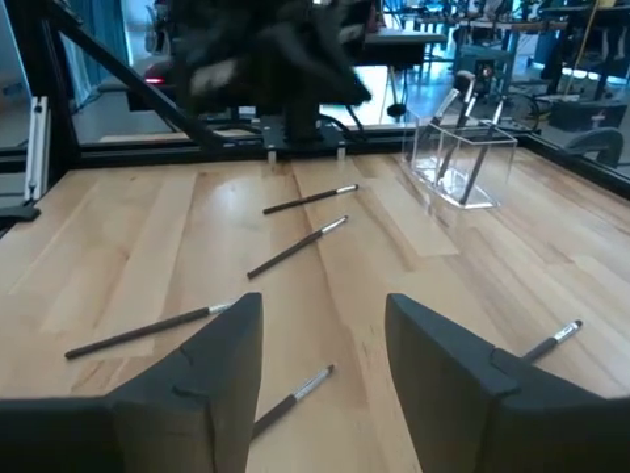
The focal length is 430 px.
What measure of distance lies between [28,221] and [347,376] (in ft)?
1.36

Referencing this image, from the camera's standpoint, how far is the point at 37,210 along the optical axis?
487 millimetres

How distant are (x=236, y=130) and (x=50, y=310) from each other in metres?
0.46

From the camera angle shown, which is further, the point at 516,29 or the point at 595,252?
the point at 516,29

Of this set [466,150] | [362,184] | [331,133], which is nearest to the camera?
[466,150]

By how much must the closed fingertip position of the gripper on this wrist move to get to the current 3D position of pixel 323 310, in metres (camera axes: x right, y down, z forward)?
(0.003, 0.040, 0.232)

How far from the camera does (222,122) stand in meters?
0.77

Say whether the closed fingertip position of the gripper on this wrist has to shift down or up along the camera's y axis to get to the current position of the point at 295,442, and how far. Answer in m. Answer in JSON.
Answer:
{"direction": "down", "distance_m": 0.096}

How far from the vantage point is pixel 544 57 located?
4.18 meters

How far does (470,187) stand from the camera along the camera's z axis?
1.708 ft

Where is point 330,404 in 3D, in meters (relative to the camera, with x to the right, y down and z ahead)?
(0.009, 0.103, 0.263)

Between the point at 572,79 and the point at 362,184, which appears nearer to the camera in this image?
the point at 362,184

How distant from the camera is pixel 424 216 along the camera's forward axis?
1.621ft

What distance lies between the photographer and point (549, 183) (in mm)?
586

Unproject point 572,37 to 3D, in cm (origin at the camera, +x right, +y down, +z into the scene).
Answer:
(231.3, -178.9, 398.0)

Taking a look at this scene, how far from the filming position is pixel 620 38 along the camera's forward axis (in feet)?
12.75

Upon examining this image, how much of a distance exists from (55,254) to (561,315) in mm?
458

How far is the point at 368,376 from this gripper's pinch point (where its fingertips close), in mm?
191

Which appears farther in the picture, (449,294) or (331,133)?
(331,133)

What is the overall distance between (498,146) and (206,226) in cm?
35.3

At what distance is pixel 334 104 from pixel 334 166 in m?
0.34

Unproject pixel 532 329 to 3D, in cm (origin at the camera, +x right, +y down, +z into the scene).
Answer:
(16.3, 7.0, 33.0)

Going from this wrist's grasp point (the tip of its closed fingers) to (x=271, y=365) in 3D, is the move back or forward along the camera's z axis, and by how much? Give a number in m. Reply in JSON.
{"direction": "forward", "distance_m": 0.179}

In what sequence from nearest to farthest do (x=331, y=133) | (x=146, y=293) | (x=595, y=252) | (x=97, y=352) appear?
(x=97, y=352)
(x=146, y=293)
(x=595, y=252)
(x=331, y=133)

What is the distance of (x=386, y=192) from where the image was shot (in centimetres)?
55.4

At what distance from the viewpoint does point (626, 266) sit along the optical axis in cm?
41.1

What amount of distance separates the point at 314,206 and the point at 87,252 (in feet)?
0.83
